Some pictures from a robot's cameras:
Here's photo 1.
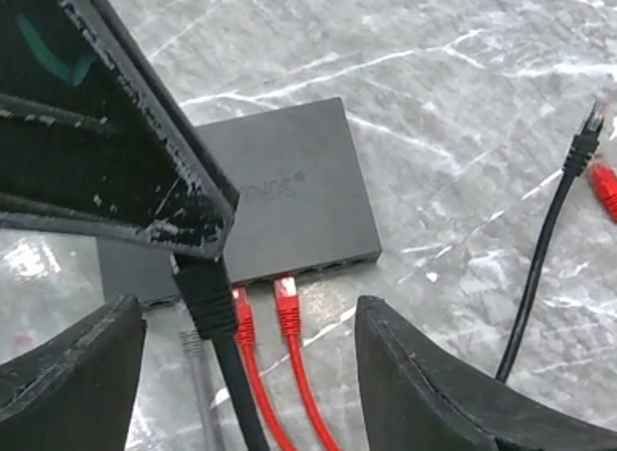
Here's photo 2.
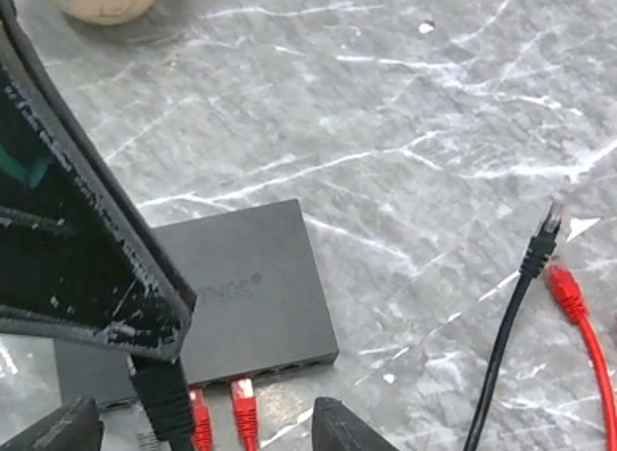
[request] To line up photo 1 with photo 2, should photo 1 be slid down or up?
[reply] down
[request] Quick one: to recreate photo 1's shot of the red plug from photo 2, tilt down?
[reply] yes
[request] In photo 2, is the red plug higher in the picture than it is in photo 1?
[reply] no
